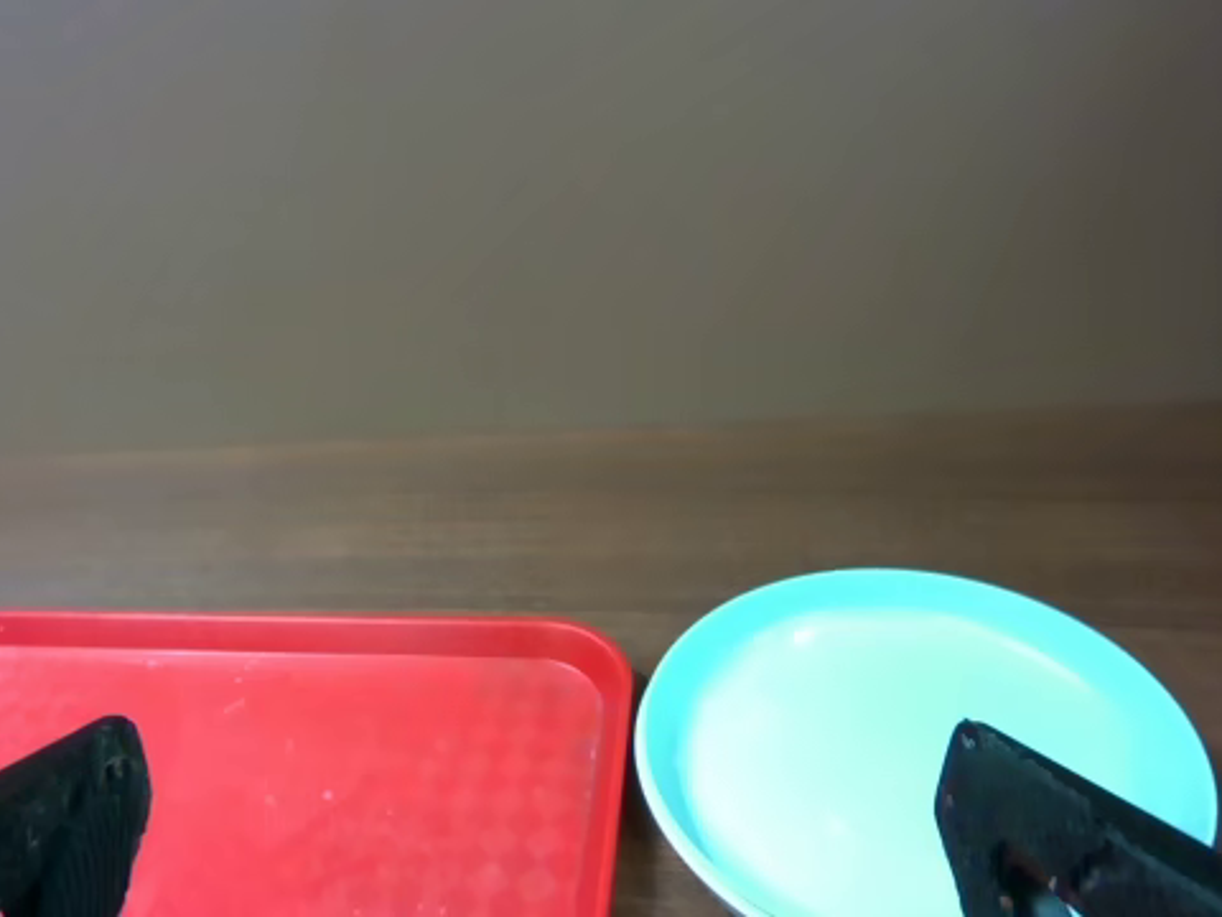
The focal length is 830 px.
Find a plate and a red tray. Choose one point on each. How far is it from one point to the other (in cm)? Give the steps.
Plate: at (813, 689), depth ≈ 34.8 cm
Red tray: at (383, 750), depth ≈ 35.1 cm
Difference in the image plane ≈ 18.4 cm
Depth difference = 35.1 - 34.8 = 0.3 cm
Distance = √(difference in the image plane² + depth difference²) = √(18.4² + 0.3²) = 18.4 cm
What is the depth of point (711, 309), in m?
0.581
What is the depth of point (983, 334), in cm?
55.9
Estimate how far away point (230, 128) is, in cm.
58.0
